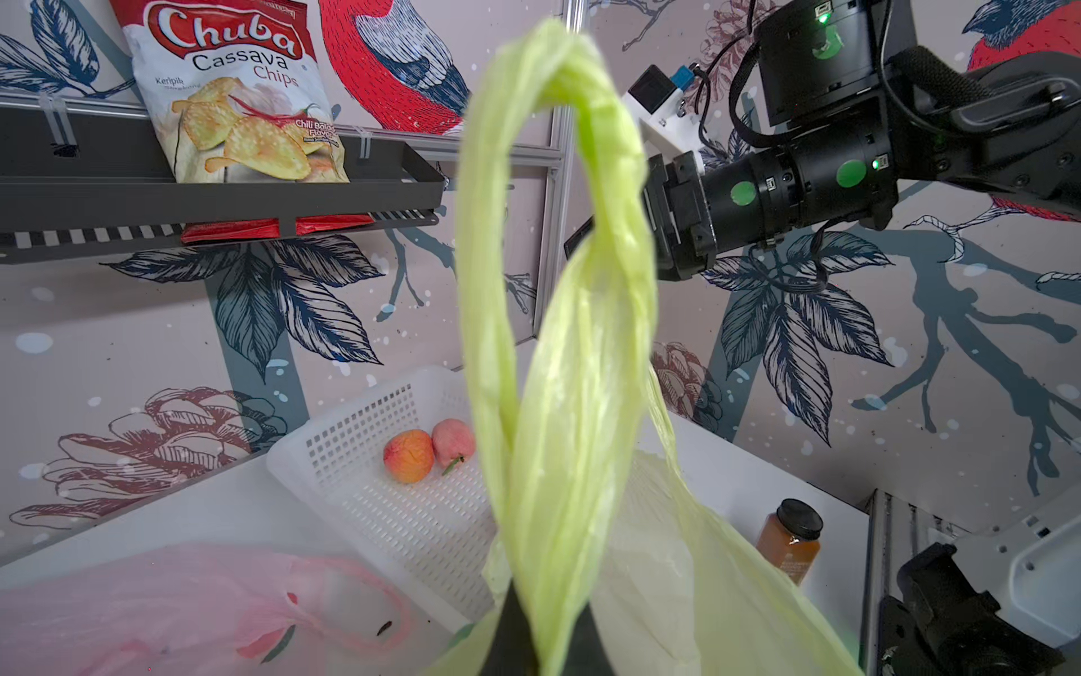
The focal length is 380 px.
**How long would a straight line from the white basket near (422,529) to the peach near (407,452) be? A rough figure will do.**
9 centimetres

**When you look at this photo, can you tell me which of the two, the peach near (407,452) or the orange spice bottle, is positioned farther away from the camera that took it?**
That would be the peach.

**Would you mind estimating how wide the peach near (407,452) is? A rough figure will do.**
Around 6 centimetres, I'd say.

